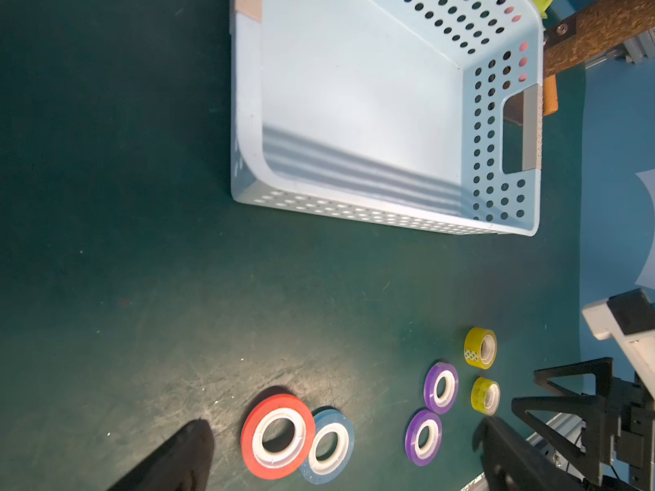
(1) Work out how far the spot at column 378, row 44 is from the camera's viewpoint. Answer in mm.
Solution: 262 mm
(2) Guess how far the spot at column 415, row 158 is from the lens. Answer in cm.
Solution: 28.8 cm
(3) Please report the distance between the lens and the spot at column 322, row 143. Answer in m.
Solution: 0.231 m
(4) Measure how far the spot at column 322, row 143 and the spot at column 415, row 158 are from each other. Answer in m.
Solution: 0.113 m
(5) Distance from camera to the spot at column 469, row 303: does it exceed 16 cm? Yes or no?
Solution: yes
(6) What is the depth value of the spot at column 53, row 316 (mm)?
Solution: 152 mm
